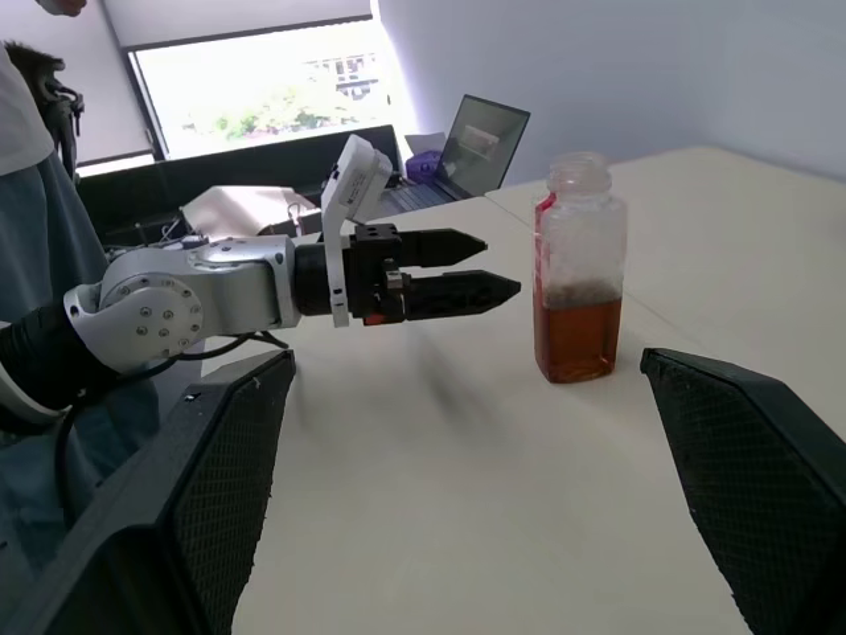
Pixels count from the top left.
Prompt: Looking at this picture, how long is the bottle seen at (579, 283)?
1. 16 cm 2. 25 cm
Response: 1

Prompt: How far is the bottle seen at (579, 283) from where the picture was taken?
1. 33 cm 2. 71 cm
Response: 1

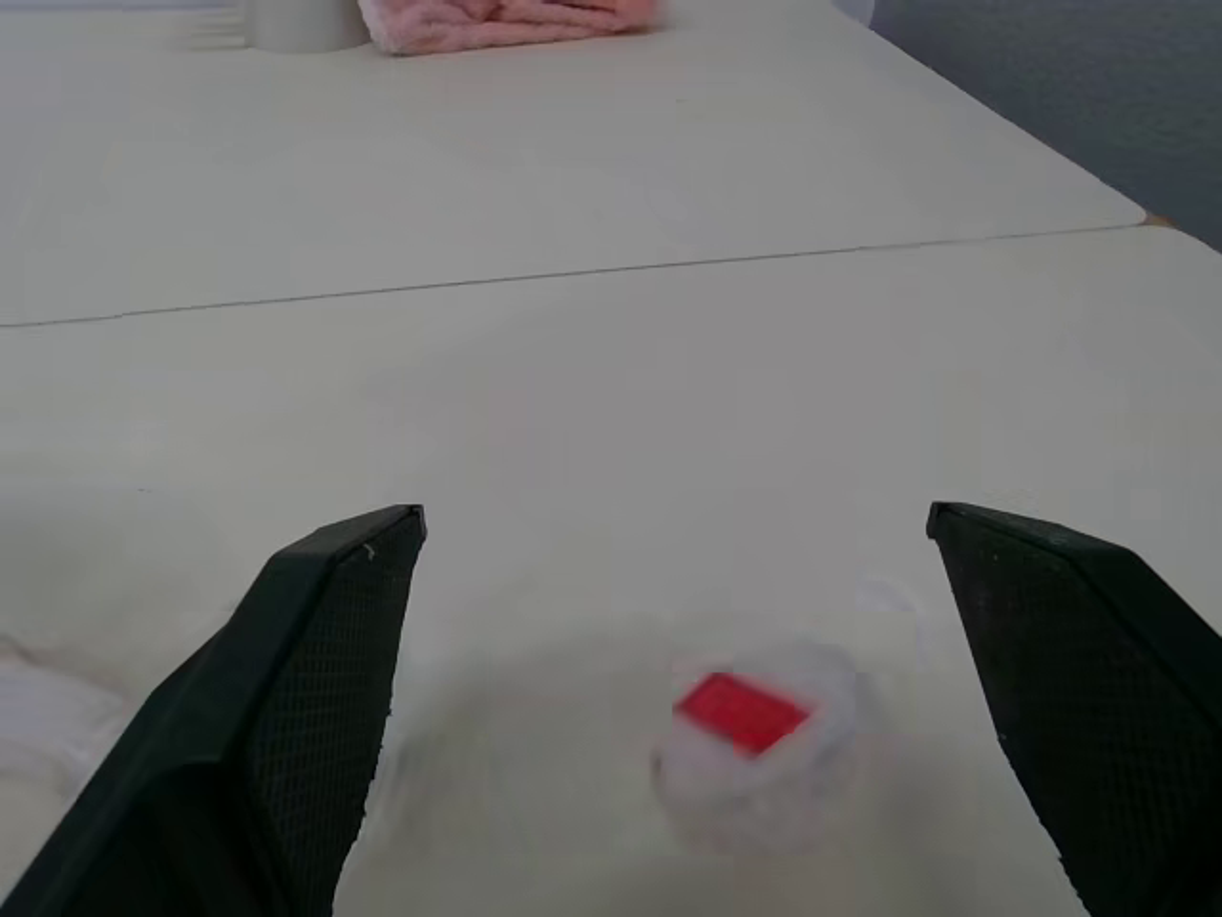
Prompt: How far is the red cap seen at (743, 713) from where the picture was taken?
1. 20 cm 2. 13 cm
Response: 2

